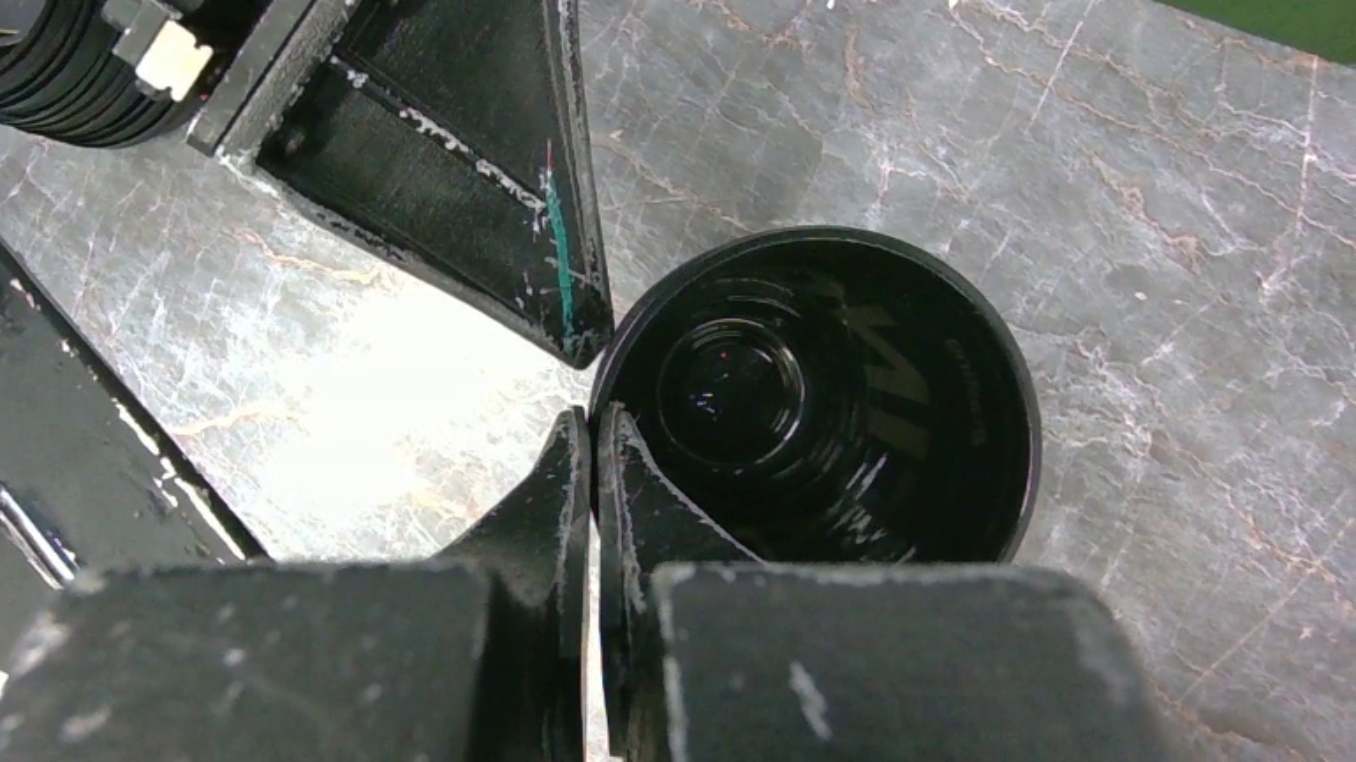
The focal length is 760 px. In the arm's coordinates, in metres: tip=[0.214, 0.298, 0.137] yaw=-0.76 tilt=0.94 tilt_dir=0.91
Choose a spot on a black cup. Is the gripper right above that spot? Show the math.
Black cup: at (814, 373)
Where the gripper would land: (649, 403)
Offset right in the image ≈ 0.051 m
Offset up in the image ≈ 0.010 m
Image right, in the arm's axes = (cos(yaw), sin(yaw)) = (cos(-0.76), sin(-0.76)) = (0.725, -0.689)
Image up, in the arm's axes = (-sin(yaw), cos(yaw)) = (0.689, 0.725)
Move = offset right * image right + offset up * image up = 0.051 * (0.725, -0.689) + 0.010 * (0.689, 0.725) = (0.044, -0.028) m
Goal = tip + move = (0.214, 0.298) + (0.044, -0.028) = (0.258, 0.270) m
Length of the move = sqrt(0.044^2 + (-0.028)^2) = 0.052 m
Lined up (within 0.02 m)? 0.052 >= 0.02, so no
